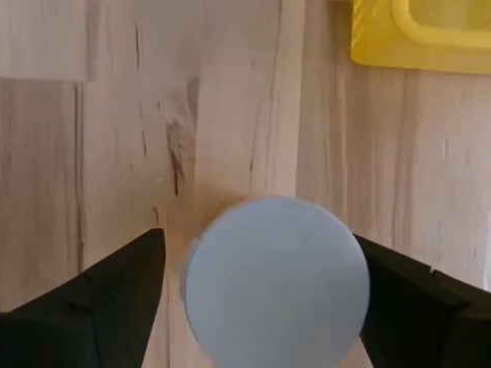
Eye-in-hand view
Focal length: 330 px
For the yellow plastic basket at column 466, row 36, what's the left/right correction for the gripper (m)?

right: 0.055 meters

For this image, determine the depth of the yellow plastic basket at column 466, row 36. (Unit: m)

around 0.087 meters

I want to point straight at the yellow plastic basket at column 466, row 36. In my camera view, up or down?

up

